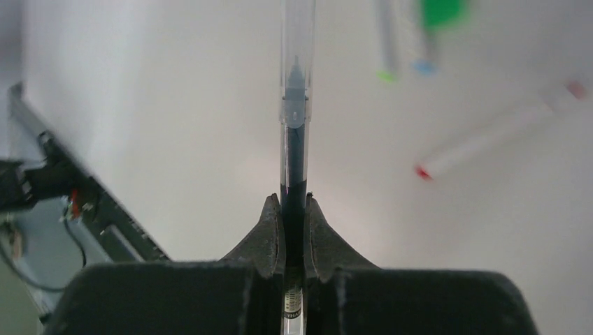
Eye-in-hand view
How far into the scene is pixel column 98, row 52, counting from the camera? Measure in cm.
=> 46.5 centimetres
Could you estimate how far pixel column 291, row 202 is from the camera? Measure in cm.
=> 11.2 centimetres
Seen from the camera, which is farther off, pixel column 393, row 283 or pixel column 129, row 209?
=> Pixel column 129, row 209
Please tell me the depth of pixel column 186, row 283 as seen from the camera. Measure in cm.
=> 3.3 centimetres
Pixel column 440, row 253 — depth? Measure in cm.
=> 24.7 centimetres
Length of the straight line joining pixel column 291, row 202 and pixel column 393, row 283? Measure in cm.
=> 8.0 centimetres
